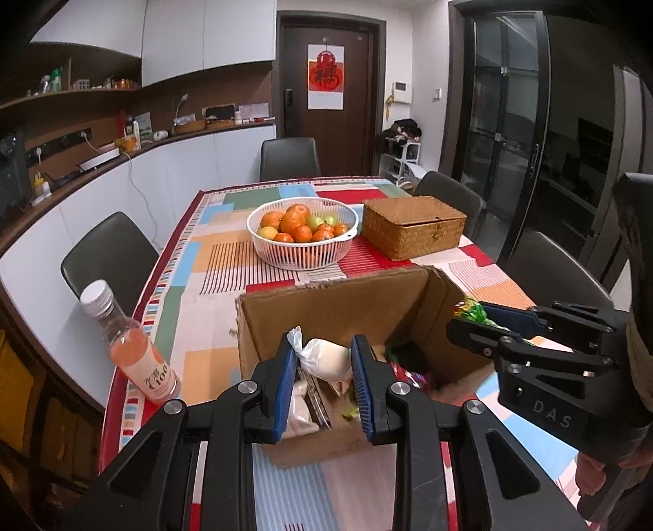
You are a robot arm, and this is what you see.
Need depth of the wicker box located at (412, 227) from the camera. I need it in inches. A rough figure will do.
Answer: About 20 in from the camera.
Need to know if the point at (365, 140) is further from the camera than the white wrapped candy located at (329, 360). Write 1 for yes and 0 for no.
Answer: 1
The open cardboard box located at (347, 315) is how far from the camera in inches? A rough figure will do.
Answer: Roughly 12 in from the viewpoint.
What's the z-distance of the patterned cloth located at (212, 262) from the camera in inches? A rough figure will do.
Answer: I'd estimate 22 in.
How far does the camera sit from the point at (359, 360) in inches? A rough figure will do.
Answer: That's 4 in.
Find the distance between the white wrapped candy located at (329, 360) and the patterned cloth located at (212, 262). I need it in inches. A rough figure will do.
Answer: Just about 20 in.
Estimate depth: the point at (304, 113). I need it in inches. A rough figure will do.
Answer: That's 76 in.
